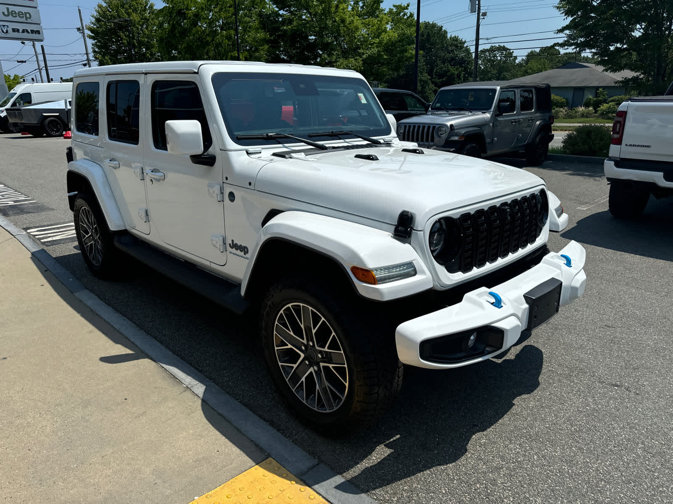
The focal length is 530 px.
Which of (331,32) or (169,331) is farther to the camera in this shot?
(331,32)

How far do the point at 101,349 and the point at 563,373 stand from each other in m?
3.36

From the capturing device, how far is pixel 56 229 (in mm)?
7562

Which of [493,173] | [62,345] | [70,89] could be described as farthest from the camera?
[70,89]

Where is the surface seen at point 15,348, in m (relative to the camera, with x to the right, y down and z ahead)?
(-2.44, 0.73, 4.00)

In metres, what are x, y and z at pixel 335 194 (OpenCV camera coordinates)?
(-0.01, -0.31, 2.85)

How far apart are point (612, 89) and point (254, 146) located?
211 feet

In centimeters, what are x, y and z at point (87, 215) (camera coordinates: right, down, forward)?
(-252, -37, 533)

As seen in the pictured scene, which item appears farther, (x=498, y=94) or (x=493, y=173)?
(x=498, y=94)

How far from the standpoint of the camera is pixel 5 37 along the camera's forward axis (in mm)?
40688

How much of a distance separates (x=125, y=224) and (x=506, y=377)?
348 centimetres

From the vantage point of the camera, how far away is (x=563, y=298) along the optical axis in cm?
306

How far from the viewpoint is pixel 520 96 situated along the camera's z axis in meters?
11.9

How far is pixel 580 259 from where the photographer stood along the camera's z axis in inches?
131

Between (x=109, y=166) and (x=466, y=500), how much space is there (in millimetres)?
4071

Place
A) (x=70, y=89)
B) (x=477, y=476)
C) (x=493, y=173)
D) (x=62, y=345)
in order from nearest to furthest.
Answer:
1. (x=477, y=476)
2. (x=493, y=173)
3. (x=62, y=345)
4. (x=70, y=89)

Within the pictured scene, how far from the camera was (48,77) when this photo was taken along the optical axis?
208ft

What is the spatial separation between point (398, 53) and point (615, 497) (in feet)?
102

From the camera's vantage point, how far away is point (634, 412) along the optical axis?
10.3ft

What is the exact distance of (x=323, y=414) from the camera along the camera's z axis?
2.89 meters

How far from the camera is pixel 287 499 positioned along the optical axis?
2.49 metres

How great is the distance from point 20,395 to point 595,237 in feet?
21.0

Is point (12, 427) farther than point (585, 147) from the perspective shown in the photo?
No
